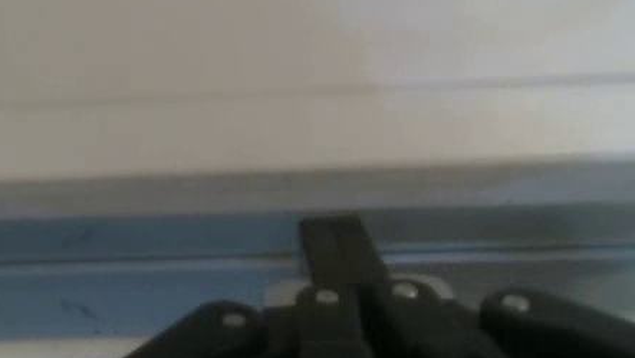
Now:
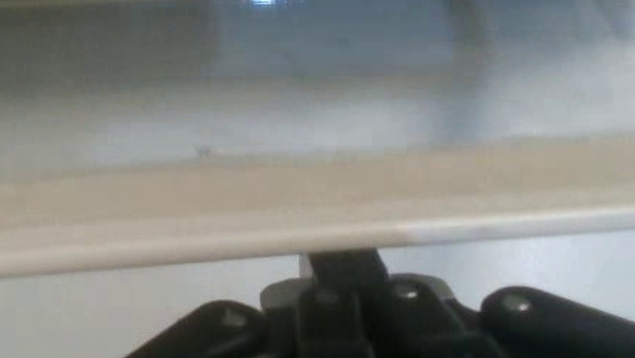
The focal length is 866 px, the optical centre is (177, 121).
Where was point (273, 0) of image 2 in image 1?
hidden
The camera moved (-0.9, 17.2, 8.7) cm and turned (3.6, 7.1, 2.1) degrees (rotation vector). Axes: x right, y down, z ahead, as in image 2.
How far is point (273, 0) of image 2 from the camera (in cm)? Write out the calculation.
In image 1: hidden, so can't triangulate
Estimated depth: about 40.1 cm
